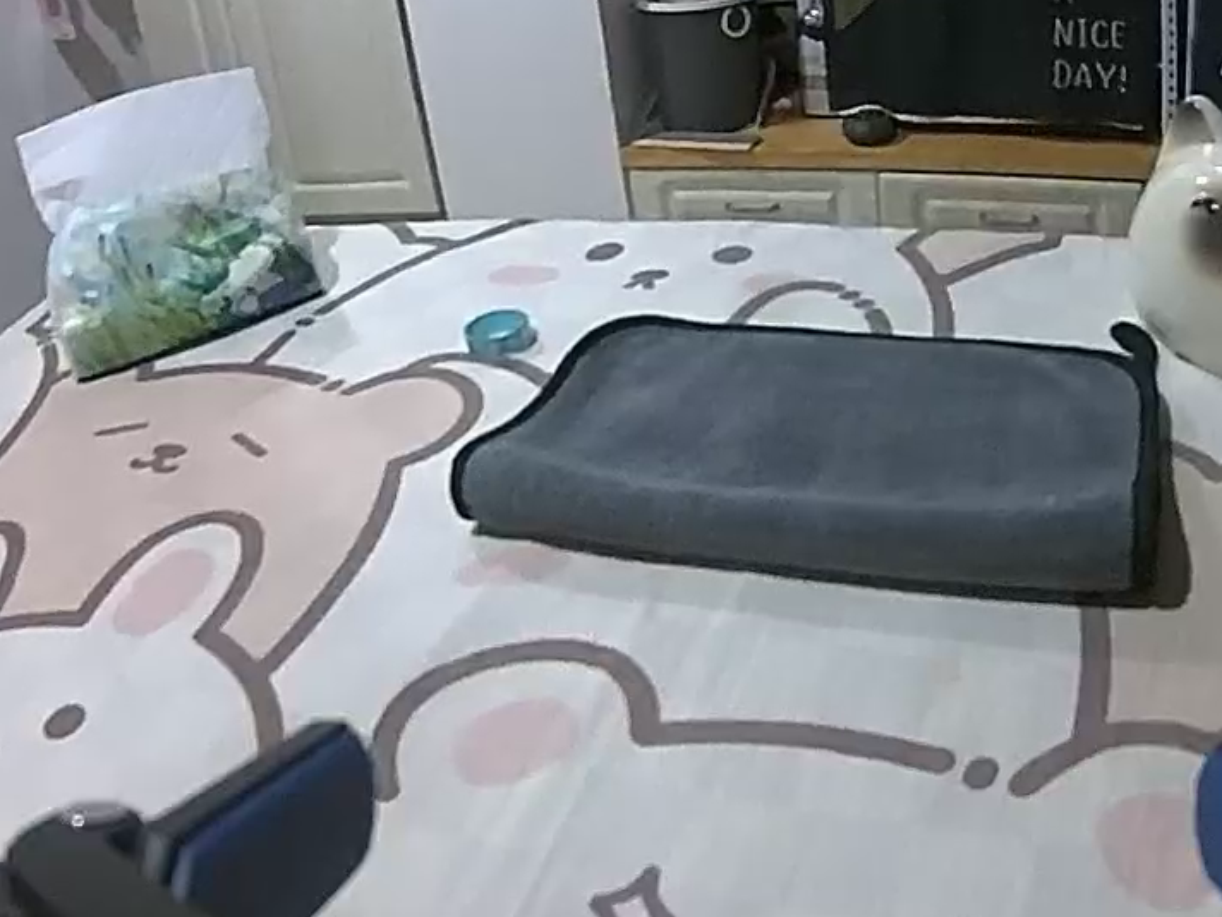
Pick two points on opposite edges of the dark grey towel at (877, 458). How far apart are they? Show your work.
Actual span ≈ 30.2 cm
Edge pixels: (463, 451), (1166, 464)
Apparent span = sqrt((1166 - 463)^2 + (464 - 451)^2) = 703 px
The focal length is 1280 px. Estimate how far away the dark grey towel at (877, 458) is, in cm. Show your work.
Depth = focal length * actual span / apparent span = 1280 * 30.2 / 703 = 55.0 cm
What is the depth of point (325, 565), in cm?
54.1
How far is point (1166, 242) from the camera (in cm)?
60.8
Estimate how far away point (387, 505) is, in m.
0.577
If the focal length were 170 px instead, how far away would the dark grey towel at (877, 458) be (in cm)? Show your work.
Depth = focal length * actual span / apparent span = 170 * 30.2 / 703 = 7.3 cm
